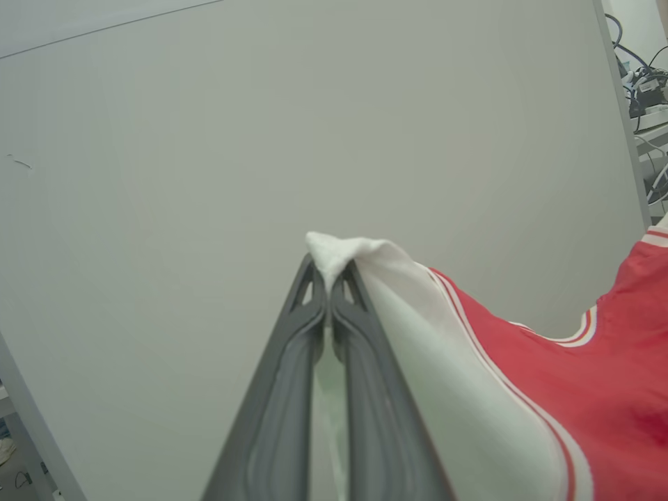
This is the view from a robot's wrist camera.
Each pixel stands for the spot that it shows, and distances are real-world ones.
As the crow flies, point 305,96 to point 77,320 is 47.6 cm.
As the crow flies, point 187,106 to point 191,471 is 56.1 cm.
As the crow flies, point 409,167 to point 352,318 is 52.8 cm.
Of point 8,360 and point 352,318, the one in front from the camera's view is point 352,318.
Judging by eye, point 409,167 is 56.9 cm from the camera.
